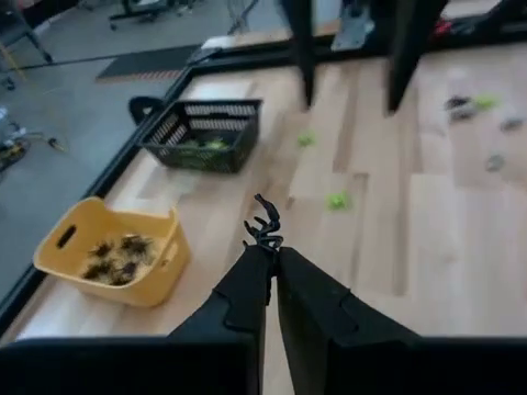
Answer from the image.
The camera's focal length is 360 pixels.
**Suppose someone pokes the orange tray at (113, 260) so it slides right in the picture; does it go toward the centre or away from the centre of the frame?**
toward the centre

**Which vertical line of a 3x3 composition grid lies farther from the orange tray at (113, 260): right or left?**
right

